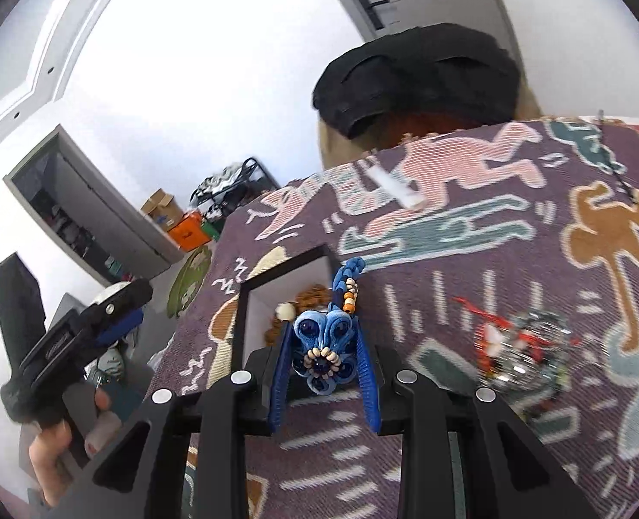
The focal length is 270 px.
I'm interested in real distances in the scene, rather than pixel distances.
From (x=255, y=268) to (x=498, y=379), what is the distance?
33.5 centimetres

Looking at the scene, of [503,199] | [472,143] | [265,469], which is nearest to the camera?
[265,469]

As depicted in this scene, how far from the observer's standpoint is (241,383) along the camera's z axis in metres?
0.073

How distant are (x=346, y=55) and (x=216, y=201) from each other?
5.541 ft

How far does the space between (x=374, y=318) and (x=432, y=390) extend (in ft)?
0.571

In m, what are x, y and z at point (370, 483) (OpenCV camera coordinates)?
(0.037, 0.166, 0.141)

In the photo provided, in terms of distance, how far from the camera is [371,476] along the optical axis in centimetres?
14.4

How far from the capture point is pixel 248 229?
46.6cm

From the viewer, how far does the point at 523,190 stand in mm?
225

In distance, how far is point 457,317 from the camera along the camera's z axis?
0.194 m

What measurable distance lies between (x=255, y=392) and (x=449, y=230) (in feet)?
0.810

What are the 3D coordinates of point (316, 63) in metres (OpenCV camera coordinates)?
(-0.019, -1.135, 1.226)

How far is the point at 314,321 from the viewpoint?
0.113 metres

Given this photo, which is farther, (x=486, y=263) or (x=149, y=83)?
(x=149, y=83)

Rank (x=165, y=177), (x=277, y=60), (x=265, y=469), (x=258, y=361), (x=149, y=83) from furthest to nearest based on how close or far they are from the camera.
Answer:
(x=165, y=177), (x=149, y=83), (x=277, y=60), (x=265, y=469), (x=258, y=361)

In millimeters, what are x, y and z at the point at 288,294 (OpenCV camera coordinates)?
(-33, 38, 281)

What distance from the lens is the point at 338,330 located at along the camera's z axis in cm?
11.0

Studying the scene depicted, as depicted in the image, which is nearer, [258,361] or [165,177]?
[258,361]

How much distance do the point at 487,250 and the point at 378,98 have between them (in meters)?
0.386

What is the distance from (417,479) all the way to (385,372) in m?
0.042

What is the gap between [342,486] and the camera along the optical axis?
0.484ft

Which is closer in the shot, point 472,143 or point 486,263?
point 486,263

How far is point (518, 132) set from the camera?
259mm
